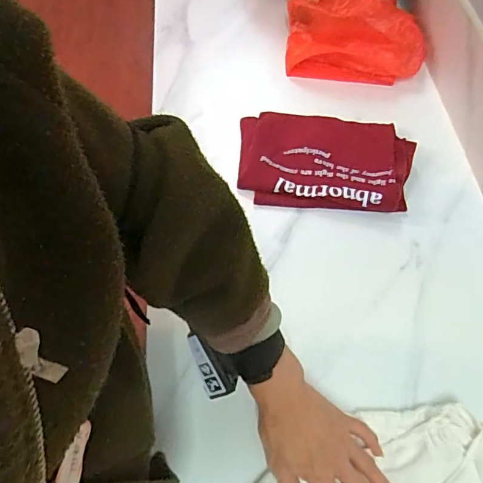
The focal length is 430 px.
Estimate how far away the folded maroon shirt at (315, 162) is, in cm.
64.8
